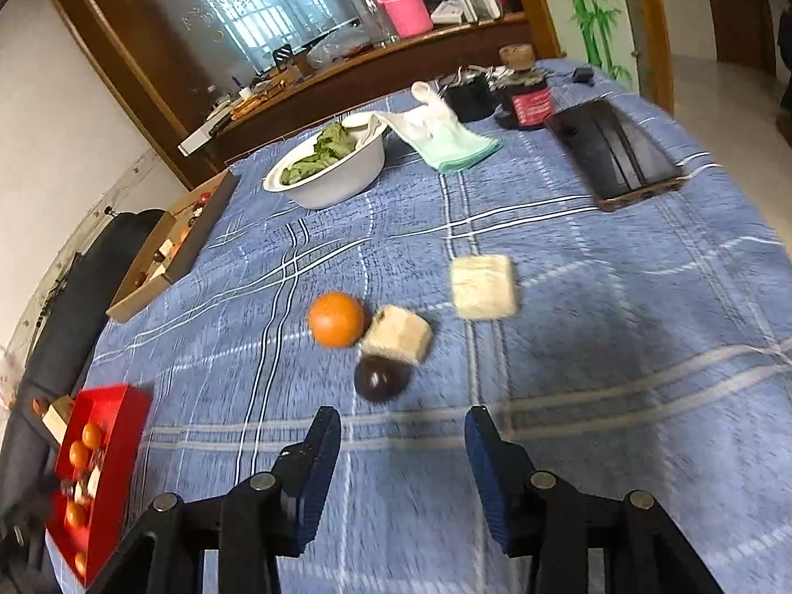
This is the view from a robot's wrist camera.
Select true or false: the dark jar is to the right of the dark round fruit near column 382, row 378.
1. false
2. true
2. true
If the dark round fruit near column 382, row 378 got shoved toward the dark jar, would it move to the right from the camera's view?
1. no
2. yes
2. yes
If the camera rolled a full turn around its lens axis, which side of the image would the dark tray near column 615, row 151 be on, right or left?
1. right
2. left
1. right
